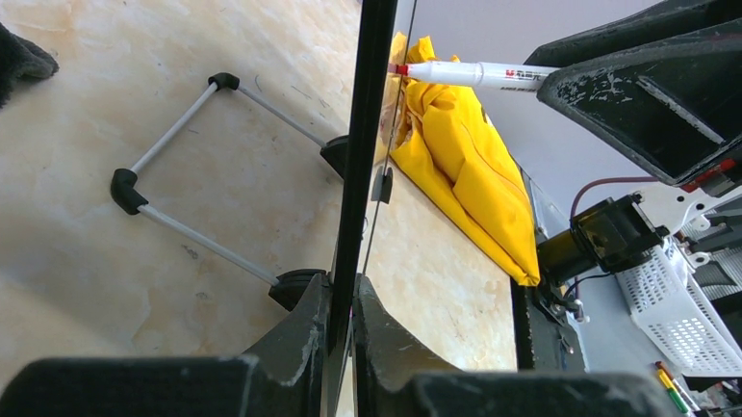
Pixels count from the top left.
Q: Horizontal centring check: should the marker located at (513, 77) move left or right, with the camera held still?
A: Left
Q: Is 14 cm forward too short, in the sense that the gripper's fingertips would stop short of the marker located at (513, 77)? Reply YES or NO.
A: NO
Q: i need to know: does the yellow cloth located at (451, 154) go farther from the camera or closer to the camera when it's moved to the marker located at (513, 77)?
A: Closer
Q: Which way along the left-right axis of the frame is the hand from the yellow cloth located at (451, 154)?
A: Left
